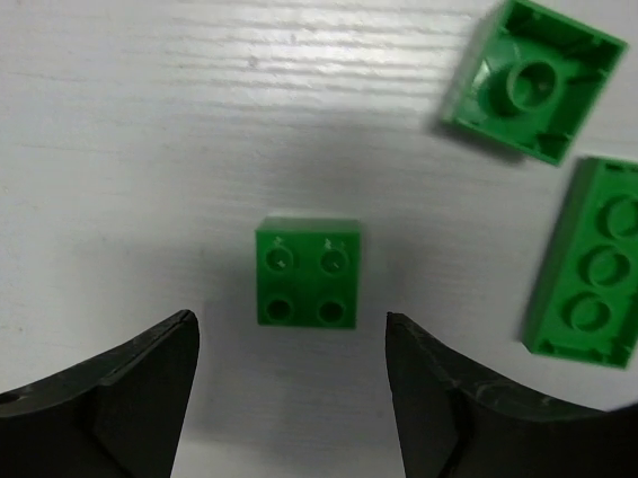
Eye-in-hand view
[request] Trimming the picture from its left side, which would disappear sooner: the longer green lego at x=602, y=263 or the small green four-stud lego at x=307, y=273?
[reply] the small green four-stud lego
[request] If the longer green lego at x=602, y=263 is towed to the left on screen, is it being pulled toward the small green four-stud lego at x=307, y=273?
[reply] yes
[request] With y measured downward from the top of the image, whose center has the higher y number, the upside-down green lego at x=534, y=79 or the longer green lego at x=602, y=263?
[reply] the longer green lego
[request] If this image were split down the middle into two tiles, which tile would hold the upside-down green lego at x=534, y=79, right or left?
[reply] right
